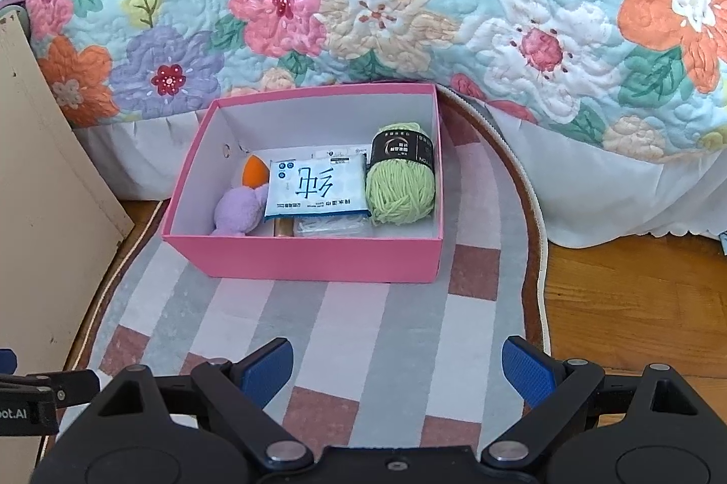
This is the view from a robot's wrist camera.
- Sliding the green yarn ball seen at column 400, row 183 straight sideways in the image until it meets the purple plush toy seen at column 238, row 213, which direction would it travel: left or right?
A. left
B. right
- A. left
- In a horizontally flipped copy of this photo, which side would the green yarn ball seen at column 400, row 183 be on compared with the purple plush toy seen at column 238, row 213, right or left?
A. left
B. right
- A. left
